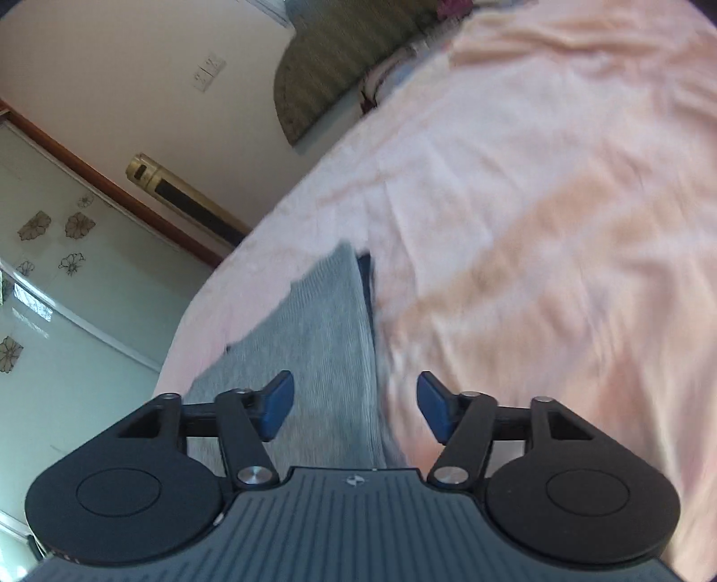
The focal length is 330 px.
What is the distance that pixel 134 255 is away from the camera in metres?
1.29

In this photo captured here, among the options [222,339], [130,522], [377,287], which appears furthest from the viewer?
[222,339]

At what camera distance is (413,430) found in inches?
6.49

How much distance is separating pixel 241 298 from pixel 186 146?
116.2 centimetres

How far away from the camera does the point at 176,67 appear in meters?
1.02

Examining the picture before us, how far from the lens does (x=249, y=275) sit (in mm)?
576

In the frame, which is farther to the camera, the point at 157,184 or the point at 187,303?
the point at 187,303

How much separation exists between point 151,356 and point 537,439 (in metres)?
1.31

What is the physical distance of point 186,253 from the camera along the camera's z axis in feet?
5.20

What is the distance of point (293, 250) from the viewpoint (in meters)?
0.47

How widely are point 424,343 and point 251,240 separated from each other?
2.015ft

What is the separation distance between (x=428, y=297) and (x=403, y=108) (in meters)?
0.39

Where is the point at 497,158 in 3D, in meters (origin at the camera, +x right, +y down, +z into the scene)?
(0.111, -0.110, 0.226)

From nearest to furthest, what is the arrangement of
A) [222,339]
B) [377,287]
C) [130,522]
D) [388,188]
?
[130,522] → [377,287] → [388,188] → [222,339]

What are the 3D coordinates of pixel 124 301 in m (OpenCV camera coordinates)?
(-0.935, 0.005, 1.111)

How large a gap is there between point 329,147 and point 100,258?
44.14 inches

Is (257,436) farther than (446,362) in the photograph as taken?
No

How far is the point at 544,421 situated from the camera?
0.07 metres

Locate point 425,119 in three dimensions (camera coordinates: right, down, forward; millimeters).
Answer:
(88, -224, 365)

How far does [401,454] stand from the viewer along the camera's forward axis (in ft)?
0.53

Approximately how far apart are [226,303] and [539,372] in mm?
580

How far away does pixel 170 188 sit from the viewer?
1.18 m

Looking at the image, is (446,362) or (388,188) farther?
(388,188)
